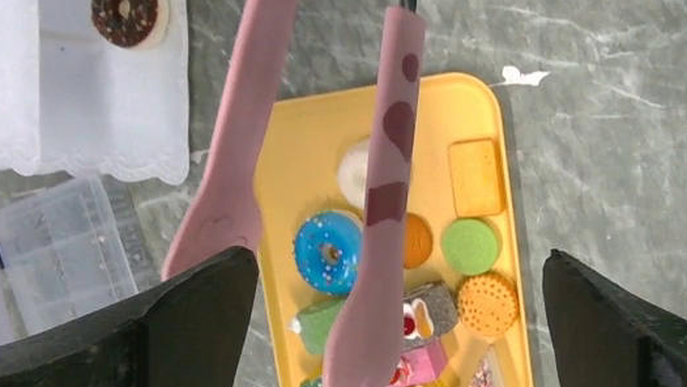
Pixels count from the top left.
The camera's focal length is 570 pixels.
Would you disagree or agree that, from the camera's view, the blue donut is not on the gripper's left?
disagree

Suppose a hand presses on the camera-view right side of the blue donut and shoves it sideways; will the blue donut go toward the gripper or away from the gripper?
away from the gripper

